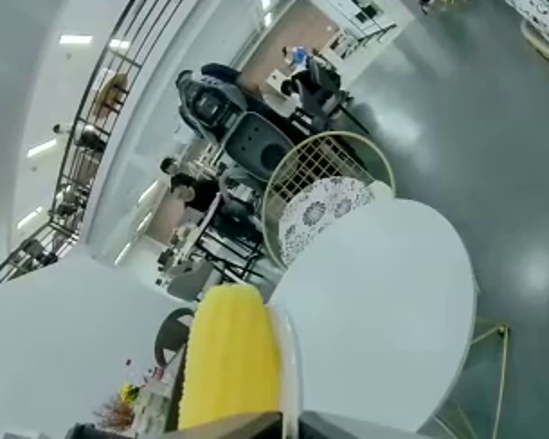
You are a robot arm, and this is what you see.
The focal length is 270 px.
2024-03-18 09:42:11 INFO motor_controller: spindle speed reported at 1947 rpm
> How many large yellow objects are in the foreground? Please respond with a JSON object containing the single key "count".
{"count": 1}
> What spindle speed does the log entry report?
The log entry reports a spindle speed of 1947 rpm.
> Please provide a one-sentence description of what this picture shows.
The picture shows a tilted, wide-angle view of an office interior, with a yellow corn cob beside a round white table in the foreground and people seated among desks and chairs in the background.
> Would you say the table seen at (391, 304) sits under 0.2 meters away from the camera?
Nope.
> From where the camera sits, does the spot at pixel (548, 304) lie nearer than the spot at pixel (69, 268)?
Yep.
